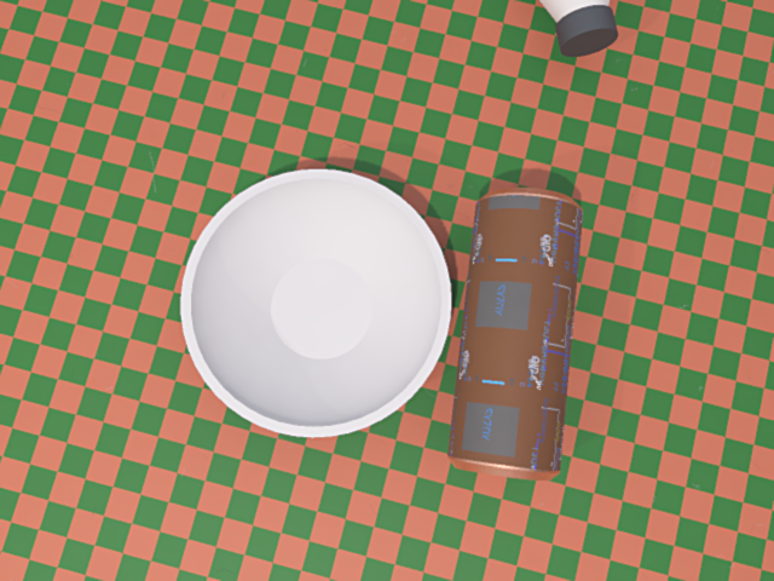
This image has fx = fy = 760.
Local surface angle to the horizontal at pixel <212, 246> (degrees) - 61 degrees
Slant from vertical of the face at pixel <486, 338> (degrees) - 51 degrees
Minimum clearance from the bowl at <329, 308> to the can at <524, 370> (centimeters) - 0.8 cm
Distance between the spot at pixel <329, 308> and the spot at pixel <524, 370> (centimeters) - 11.1 cm
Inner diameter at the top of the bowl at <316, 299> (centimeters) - 12.1 cm
